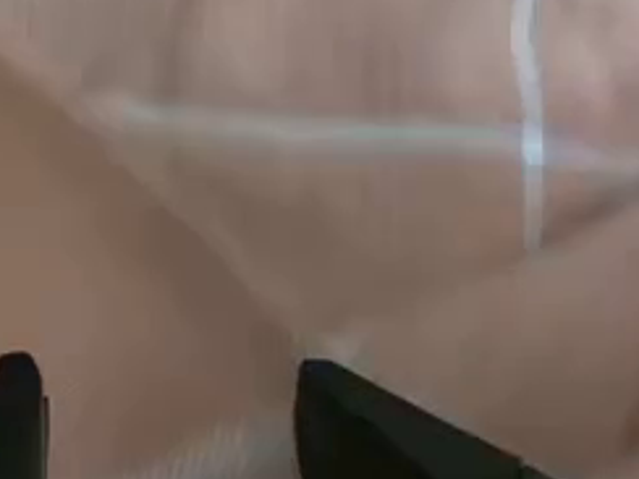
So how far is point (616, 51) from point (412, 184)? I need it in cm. Roughly 8.2cm.
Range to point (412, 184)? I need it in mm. Its depth is about 226mm.
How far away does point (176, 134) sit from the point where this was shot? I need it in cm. I'd estimate 20.4cm.
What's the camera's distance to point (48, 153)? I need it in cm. The depth is 19.2cm.
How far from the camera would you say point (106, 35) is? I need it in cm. 20.6cm, roughly.
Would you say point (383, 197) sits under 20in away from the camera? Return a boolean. True
